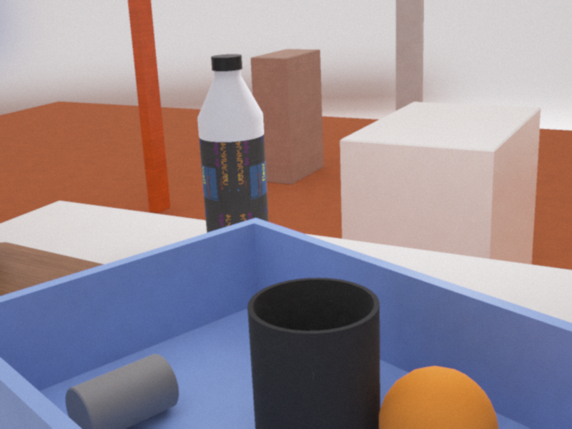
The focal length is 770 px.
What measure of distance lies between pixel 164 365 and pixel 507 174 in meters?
1.547

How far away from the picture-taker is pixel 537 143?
7.233 feet

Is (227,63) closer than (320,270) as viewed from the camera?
No

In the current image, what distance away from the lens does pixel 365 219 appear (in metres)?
1.943

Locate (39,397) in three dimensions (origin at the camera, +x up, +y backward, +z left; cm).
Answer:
(-9.1, -38.2, 12.3)

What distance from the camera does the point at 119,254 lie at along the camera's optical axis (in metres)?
0.783

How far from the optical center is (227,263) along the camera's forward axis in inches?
24.26

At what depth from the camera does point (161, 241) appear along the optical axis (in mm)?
817

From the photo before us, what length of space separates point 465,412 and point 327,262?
0.202m

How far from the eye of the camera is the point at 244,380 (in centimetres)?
52.9

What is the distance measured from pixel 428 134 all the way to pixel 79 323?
149.9cm

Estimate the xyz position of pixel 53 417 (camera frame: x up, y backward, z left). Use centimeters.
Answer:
(-9.6, -36.4, 11.0)

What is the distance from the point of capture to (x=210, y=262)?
604mm

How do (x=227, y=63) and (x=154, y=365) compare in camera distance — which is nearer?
(x=154, y=365)

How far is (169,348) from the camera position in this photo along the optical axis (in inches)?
22.78

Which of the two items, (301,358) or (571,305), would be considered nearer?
(301,358)

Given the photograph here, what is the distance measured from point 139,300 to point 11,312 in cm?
9.6

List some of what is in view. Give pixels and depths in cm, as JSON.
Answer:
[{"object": "cylinder", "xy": [124, 395], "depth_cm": 46.3}, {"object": "bottle", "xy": [232, 149], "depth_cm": 73.8}, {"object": "mug", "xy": [315, 361], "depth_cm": 40.0}]
